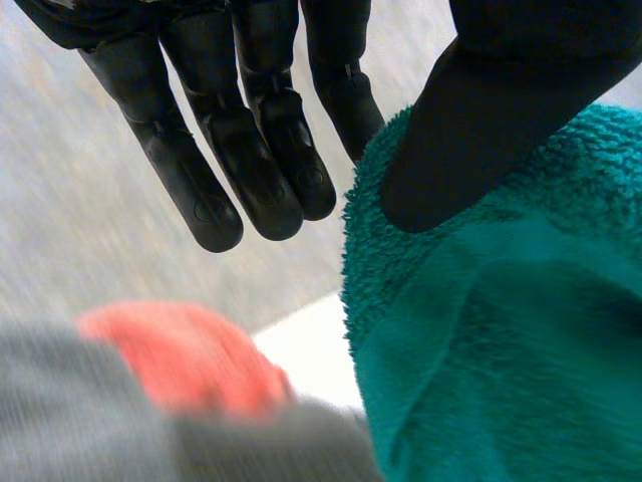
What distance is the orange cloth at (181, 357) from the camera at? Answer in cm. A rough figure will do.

Approximately 26 cm.

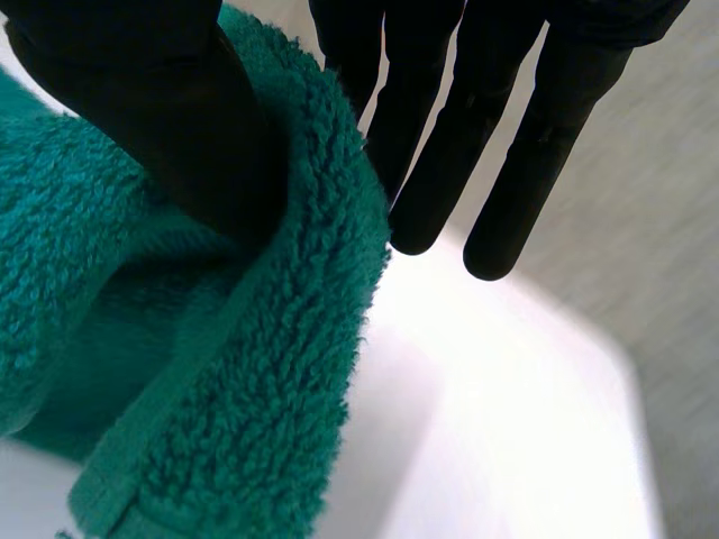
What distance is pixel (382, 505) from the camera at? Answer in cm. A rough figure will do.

Approximately 27 cm.

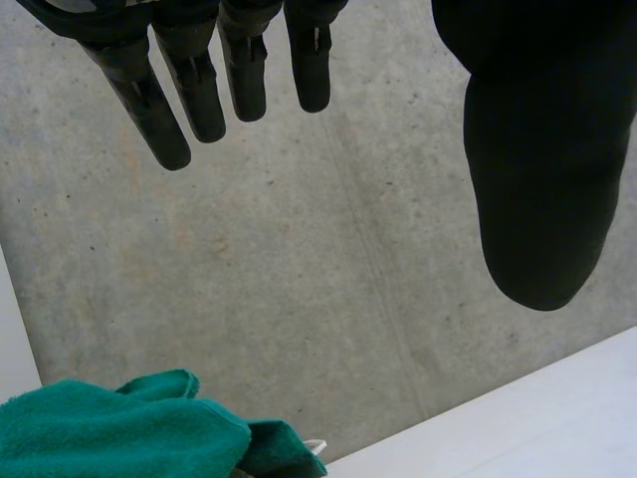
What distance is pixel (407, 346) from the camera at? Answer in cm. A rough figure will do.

Approximately 70 cm.

